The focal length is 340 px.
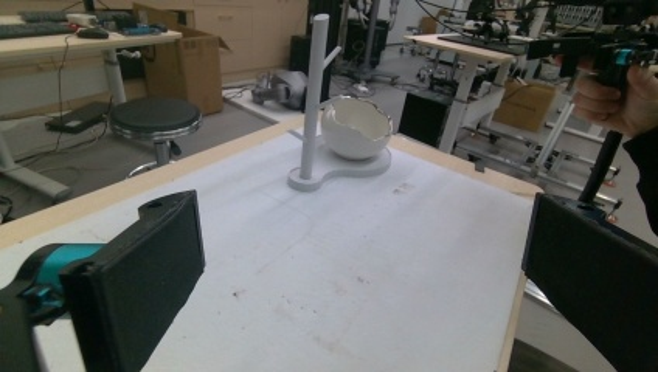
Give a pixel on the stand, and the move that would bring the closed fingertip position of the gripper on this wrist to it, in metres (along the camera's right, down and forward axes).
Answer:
(314, 99), offset (-0.032, -0.134, 0.383)

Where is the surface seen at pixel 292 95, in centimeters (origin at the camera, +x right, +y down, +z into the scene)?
(-28.1, -69.5, 257.5)

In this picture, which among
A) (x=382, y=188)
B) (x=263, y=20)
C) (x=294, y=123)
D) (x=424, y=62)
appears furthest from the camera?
(x=424, y=62)

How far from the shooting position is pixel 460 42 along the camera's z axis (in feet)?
6.95

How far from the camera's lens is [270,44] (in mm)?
3352

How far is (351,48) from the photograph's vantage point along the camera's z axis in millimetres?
3889

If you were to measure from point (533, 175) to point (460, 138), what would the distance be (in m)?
0.63

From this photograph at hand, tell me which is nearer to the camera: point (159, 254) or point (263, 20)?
point (159, 254)

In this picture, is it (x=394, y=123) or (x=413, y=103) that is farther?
(x=394, y=123)

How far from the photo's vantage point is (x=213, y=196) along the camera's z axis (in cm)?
51.7

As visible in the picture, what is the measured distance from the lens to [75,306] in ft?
0.16

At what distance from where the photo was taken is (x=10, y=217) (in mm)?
1311

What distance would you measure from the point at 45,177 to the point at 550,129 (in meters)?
3.63

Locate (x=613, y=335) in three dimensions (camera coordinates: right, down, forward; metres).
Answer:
(0.056, 0.030, 0.066)

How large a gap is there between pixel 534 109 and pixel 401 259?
304.0 cm

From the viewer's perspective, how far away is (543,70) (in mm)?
3604

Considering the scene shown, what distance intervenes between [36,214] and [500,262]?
62.2 cm

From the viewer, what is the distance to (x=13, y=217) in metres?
1.32
